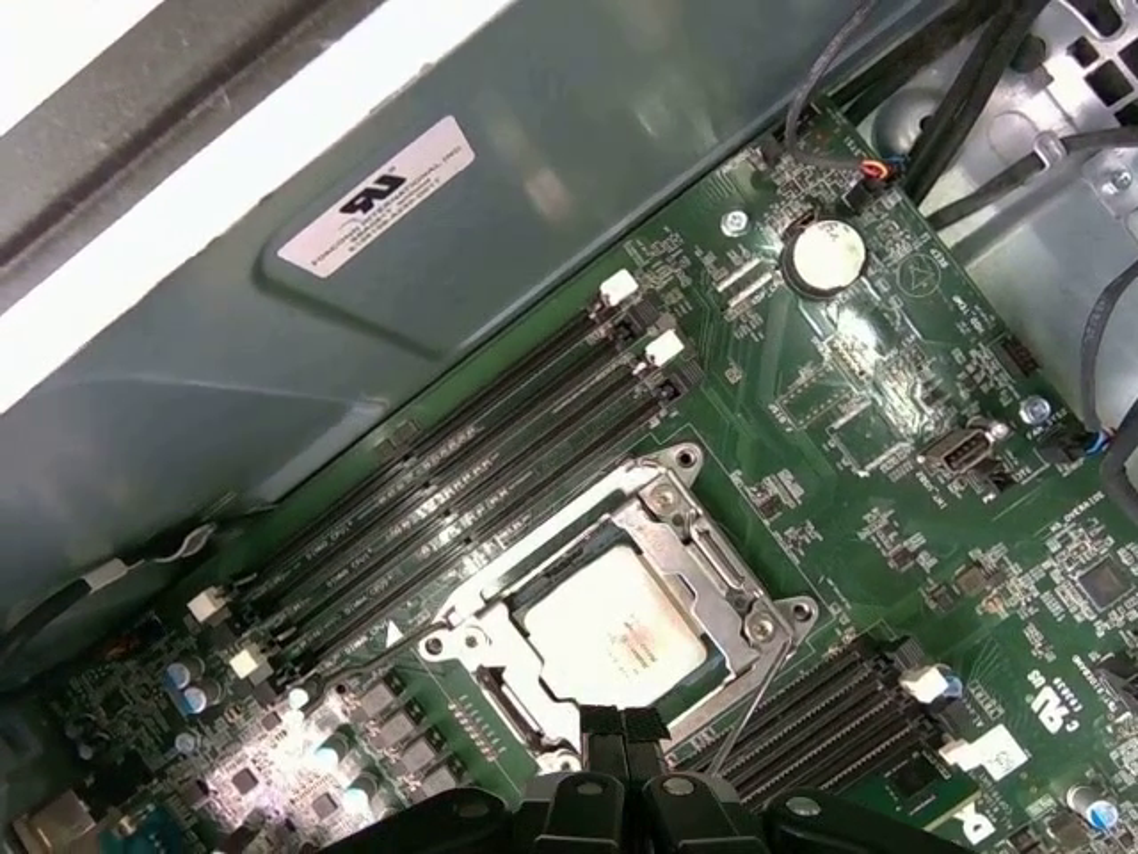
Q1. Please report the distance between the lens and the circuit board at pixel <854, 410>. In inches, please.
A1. 8.0 in

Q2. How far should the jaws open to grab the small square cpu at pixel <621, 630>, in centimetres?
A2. 4.4 cm

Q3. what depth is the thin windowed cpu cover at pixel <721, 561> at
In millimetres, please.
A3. 199 mm

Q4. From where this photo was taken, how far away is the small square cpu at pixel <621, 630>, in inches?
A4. 7.9 in

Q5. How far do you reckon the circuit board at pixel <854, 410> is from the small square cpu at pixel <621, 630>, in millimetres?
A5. 92 mm

